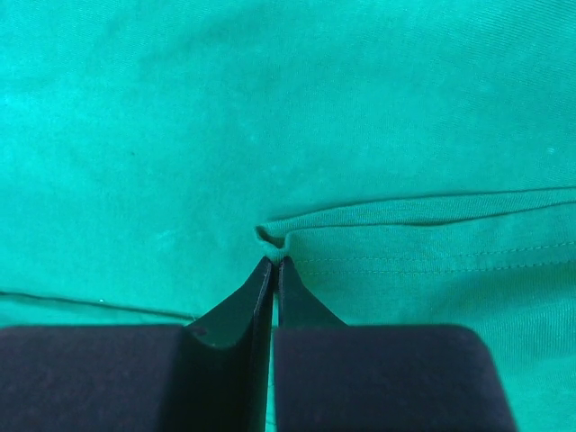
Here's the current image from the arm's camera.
Of pixel (54, 40) and pixel (252, 371), the lower depth value goes to pixel (252, 371).
The z-distance from the camera to pixel (453, 248) is 145 mm.
The direct distance between pixel (271, 94) and pixel (57, 54) works out to 97 mm.
Seen from the camera, pixel (57, 54) lies at a depth of 152 mm.
Relative to the camera, pixel (271, 94) sits at a depth of 140 mm.
Depth comparison of pixel (216, 383) and pixel (52, 239): the farther is pixel (52, 239).
The straight-line distance between pixel (216, 383) and pixel (453, 248) is 123 mm.
